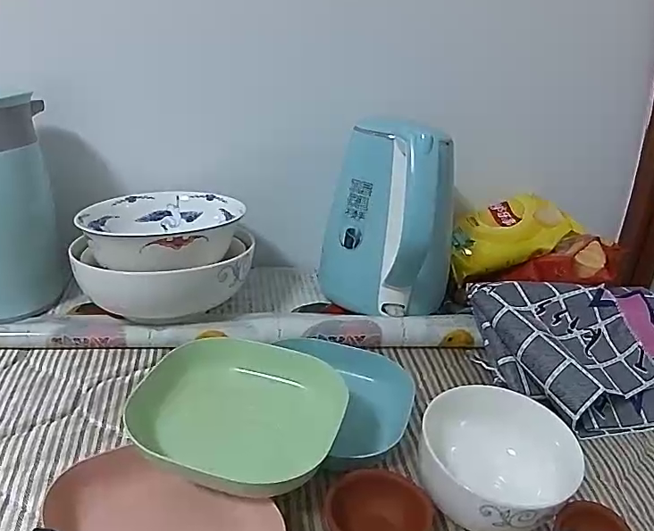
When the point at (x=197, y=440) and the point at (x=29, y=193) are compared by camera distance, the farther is the point at (x=29, y=193).
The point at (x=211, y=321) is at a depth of 52.7 centimeters.
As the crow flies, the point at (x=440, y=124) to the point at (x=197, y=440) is 49.9 centimeters.
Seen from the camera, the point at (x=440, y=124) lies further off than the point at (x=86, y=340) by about 19.2 centimeters.
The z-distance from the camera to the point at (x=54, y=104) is 57.5 centimeters.
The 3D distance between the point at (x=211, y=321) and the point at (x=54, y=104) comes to 33.0 centimeters.
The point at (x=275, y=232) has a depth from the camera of 69.5 centimeters.
